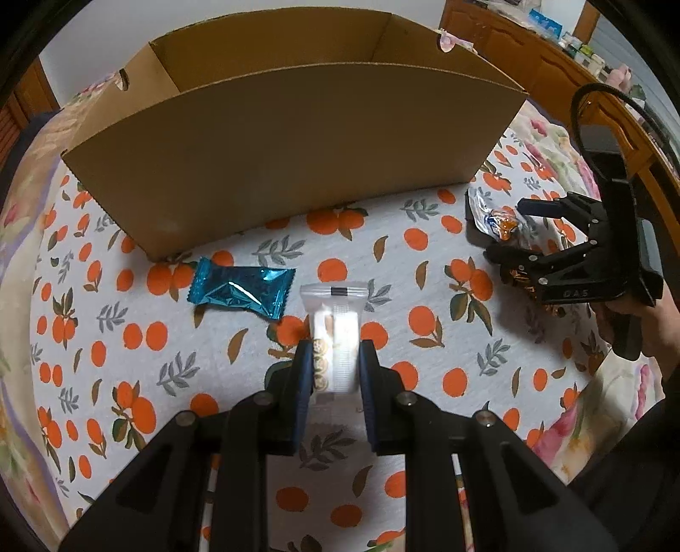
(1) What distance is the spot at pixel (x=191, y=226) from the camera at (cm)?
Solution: The depth is 15.6 centimetres.
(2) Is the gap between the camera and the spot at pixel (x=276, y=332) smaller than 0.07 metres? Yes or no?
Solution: no
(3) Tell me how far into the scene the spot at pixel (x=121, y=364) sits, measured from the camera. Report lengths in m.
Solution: I'd estimate 0.139 metres.
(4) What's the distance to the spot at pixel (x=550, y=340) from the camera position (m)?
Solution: The camera is 0.180 metres from the spot at pixel (x=550, y=340).
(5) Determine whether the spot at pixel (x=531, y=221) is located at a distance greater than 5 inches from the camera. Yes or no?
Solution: yes
